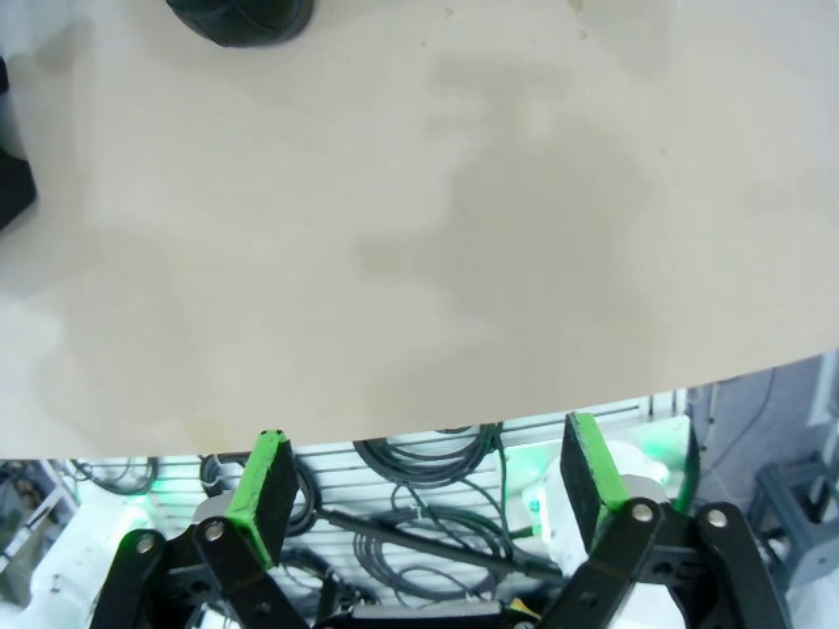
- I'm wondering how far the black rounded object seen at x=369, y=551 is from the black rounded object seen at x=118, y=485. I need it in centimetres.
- 45.0 cm
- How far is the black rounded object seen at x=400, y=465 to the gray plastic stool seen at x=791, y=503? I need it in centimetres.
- 161.4 cm
